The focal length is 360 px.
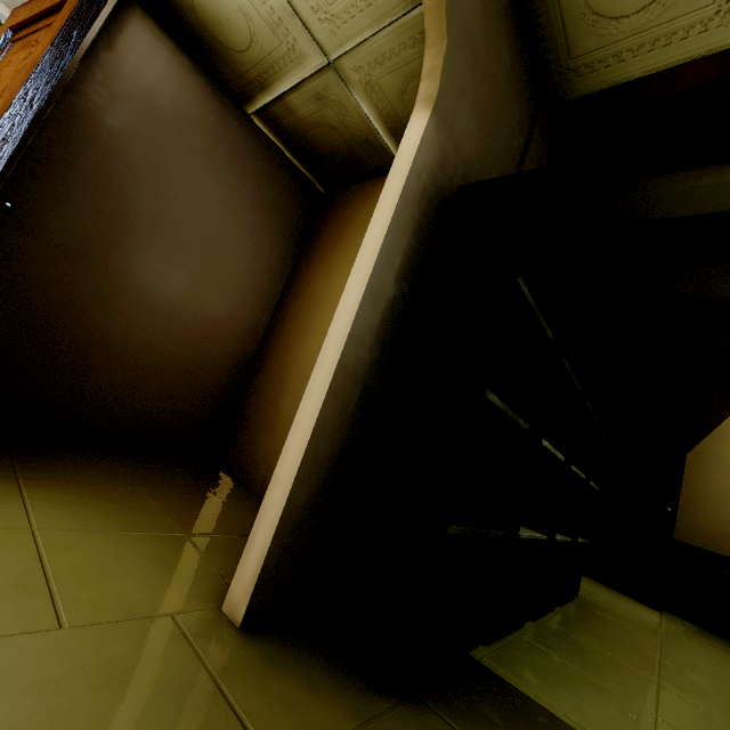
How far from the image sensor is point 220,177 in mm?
2895

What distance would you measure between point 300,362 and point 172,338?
978mm

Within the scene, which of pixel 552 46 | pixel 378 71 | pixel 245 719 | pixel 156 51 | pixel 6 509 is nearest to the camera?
pixel 245 719

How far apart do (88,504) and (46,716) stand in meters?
1.04

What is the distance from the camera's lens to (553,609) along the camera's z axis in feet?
7.73

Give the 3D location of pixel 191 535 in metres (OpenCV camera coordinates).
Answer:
(-0.73, 0.71, 1.52)

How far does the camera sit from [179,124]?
2.64 m

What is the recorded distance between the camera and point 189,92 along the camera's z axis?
2.66 metres

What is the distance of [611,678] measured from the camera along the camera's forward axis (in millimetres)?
1600

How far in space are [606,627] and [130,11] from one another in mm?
5029

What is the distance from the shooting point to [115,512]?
1.49m

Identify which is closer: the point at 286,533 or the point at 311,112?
the point at 286,533

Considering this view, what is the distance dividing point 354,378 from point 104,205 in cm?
228

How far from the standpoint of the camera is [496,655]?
56.1 inches

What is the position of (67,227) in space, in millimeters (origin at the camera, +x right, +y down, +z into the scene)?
(-1835, -849, 2254)

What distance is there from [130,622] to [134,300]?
2.24 metres

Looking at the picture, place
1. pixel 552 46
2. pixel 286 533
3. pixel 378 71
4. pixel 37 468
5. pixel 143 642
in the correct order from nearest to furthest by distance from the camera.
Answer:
pixel 143 642
pixel 286 533
pixel 37 468
pixel 552 46
pixel 378 71

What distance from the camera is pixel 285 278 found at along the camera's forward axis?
11.3 feet

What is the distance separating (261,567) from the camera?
1.05m

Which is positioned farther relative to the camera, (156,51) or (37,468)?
(156,51)

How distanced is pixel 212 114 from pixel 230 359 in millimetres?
1904

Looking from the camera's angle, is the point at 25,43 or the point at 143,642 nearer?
the point at 143,642

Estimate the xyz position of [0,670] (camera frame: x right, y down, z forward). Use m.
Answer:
(-0.66, 0.55, 0.66)
